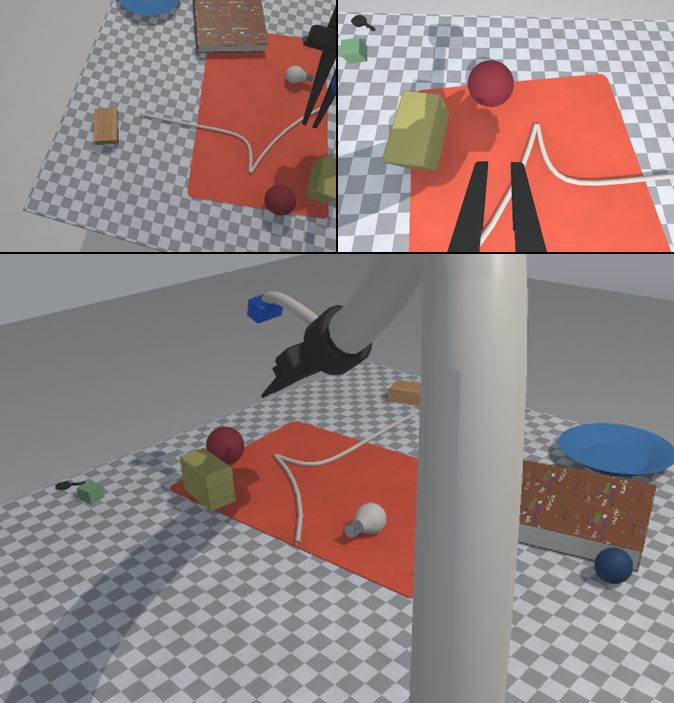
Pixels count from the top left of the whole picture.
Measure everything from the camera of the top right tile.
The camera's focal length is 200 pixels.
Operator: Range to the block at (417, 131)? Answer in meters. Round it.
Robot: roughly 0.19 meters
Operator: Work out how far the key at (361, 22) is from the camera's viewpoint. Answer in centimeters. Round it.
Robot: roughly 28 centimeters
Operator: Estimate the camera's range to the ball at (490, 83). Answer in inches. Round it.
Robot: roughly 8 inches
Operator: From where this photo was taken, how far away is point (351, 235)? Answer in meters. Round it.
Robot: roughly 0.21 meters
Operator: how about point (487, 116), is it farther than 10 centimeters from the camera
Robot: yes
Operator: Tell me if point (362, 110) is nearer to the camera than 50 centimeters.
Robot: yes
